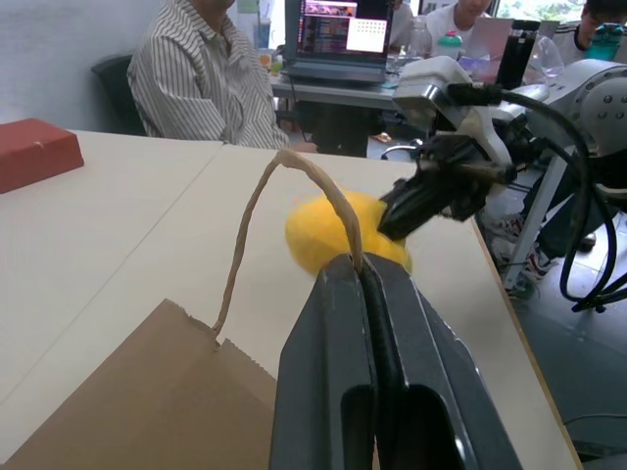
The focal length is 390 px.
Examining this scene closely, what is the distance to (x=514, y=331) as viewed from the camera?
1.255 ft

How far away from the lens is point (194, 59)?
870 mm

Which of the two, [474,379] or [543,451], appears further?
[543,451]

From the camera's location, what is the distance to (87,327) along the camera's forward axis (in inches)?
14.14

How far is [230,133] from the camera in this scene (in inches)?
37.81

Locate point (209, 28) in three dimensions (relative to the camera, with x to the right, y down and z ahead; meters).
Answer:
(-0.242, -0.479, 0.888)

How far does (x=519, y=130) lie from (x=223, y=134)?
77.1 centimetres

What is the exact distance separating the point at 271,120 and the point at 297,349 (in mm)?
1027

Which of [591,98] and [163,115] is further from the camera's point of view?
[163,115]

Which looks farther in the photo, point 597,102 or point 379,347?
point 597,102

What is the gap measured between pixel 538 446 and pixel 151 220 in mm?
486

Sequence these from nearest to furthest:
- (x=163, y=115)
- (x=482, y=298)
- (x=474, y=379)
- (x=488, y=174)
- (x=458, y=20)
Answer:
(x=474, y=379), (x=488, y=174), (x=482, y=298), (x=163, y=115), (x=458, y=20)

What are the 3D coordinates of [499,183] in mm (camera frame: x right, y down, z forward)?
(121, -34, 251)

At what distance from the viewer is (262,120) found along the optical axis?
39.76 inches

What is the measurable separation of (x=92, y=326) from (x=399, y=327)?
14.84 inches

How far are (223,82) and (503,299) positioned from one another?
0.784m

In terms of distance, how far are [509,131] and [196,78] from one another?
79.7cm

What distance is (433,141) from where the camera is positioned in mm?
266

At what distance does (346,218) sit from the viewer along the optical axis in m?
0.094

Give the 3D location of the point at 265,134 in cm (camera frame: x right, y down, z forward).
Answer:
(-12.6, -26.7, 102.3)

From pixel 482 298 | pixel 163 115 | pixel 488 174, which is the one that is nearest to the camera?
pixel 488 174

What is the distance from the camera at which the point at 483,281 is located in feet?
1.457

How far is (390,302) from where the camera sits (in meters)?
0.070
